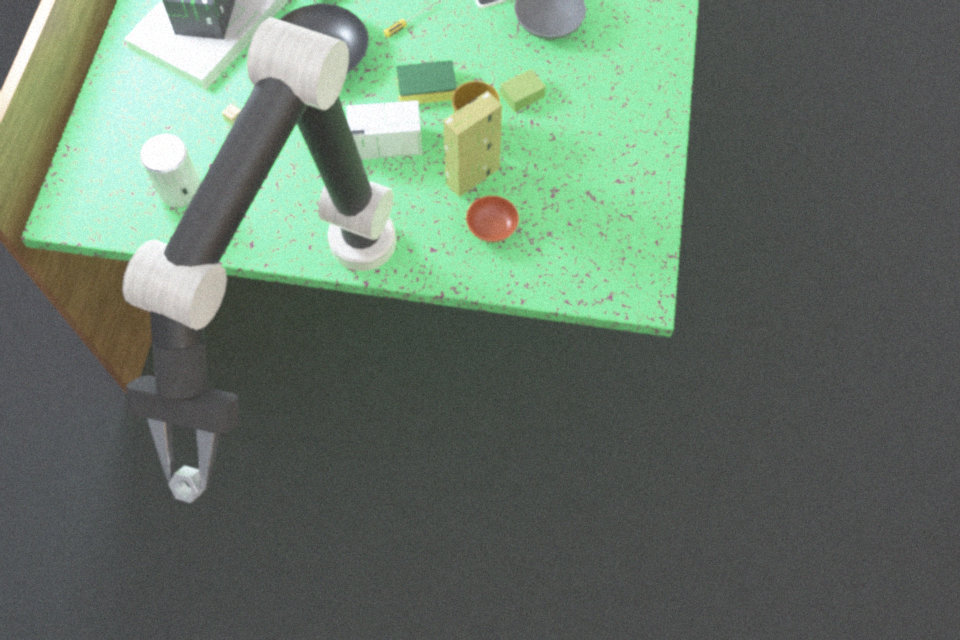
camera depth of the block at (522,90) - 1.77 meters
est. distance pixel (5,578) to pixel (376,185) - 1.23 meters
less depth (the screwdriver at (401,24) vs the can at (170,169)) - The can
